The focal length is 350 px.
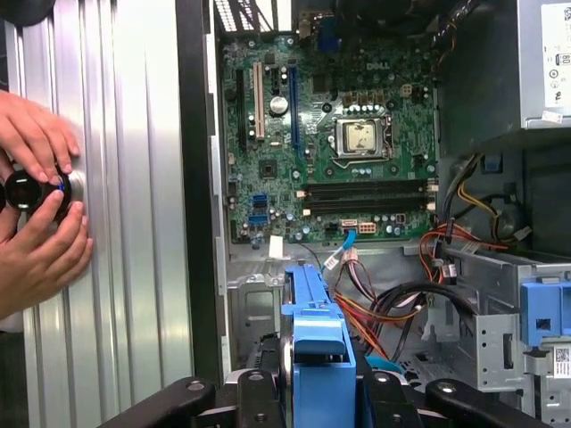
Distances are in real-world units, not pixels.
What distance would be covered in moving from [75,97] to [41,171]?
0.359ft

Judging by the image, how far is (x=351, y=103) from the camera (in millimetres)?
409

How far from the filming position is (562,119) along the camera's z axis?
26.8 cm

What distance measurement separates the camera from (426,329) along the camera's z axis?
14.86 inches

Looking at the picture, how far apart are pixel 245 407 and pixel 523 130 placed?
11.53 inches

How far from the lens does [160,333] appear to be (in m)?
0.440

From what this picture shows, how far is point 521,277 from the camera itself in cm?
27.0

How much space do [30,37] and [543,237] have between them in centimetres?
65.3

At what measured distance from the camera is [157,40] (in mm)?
431

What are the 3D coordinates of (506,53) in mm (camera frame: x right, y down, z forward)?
(179, -134, 283)

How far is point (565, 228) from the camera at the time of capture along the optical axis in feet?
1.160

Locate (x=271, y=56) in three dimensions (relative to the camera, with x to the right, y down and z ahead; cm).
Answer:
(-1.6, -18.9, 41.1)

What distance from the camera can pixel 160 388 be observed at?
0.441 metres

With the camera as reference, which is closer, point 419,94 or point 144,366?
point 419,94

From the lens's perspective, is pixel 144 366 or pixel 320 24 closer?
pixel 320 24

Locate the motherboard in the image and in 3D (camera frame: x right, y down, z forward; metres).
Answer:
(357, 134), at (0.083, -0.097, 0.408)

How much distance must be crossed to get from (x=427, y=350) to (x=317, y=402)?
1.214ft

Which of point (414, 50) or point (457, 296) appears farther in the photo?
point (414, 50)
